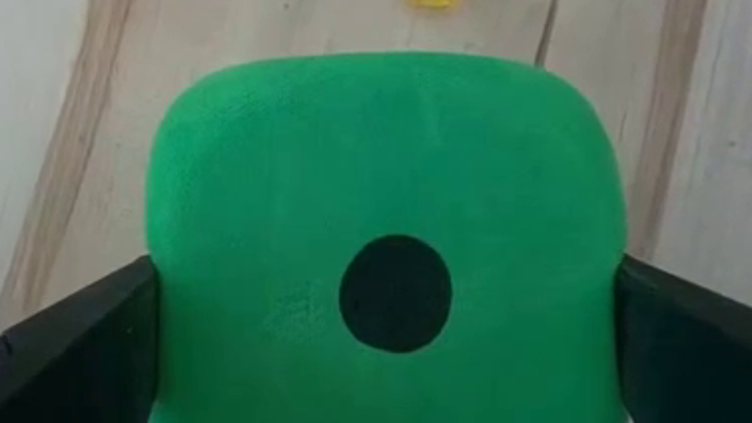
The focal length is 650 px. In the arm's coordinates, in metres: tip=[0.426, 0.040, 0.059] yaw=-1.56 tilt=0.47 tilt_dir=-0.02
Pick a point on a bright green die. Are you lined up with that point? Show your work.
Bright green die: pixel (383, 298)
Spot straight below the gripper: (388, 277)
Offset right in the picture ≈ -0.002 m
Offset up in the picture ≈ -0.003 m
Picture right, in the arm's axes = (cos(yaw), sin(yaw)) = (cos(-1.56), sin(-1.56)) = (0.011, -1.000)
Picture up, in the arm's axes = (-sin(yaw), cos(yaw)) = (1.000, 0.011)
Move = offset right · picture right + offset up · picture up = -0.002 · (0.011, -1.000) + (-0.003) · (1.000, 0.011) = (-0.003, 0.002) m
New position = tip + move = (0.426, 0.040) + (-0.003, 0.002) = (0.423, 0.042) m
Distance to move = √((-0.003)² + 0.002²) = 0.004 m
Lined up (within 0.02 m)? 0.004 < 0.02, so yes
